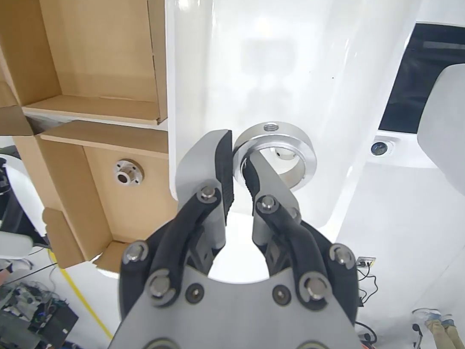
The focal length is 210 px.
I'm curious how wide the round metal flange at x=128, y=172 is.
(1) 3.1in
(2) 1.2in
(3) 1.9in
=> (3) 1.9in
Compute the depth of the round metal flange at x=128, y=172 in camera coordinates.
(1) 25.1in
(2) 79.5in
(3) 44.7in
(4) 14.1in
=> (4) 14.1in
